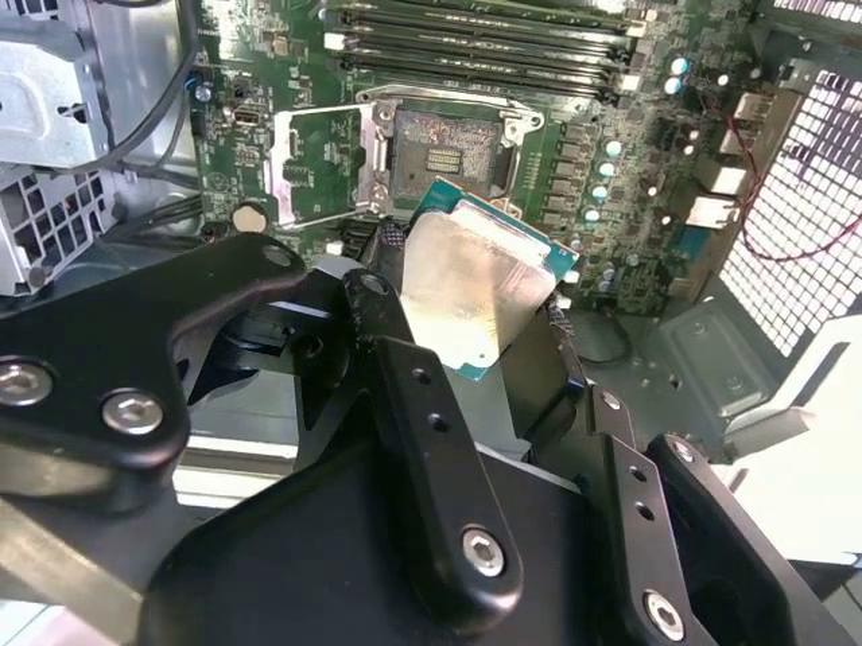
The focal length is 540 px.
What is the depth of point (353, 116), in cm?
29.4
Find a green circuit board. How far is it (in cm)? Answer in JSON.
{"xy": [276, 57], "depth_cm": 27.7}
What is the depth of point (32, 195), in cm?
26.7
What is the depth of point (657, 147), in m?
0.297
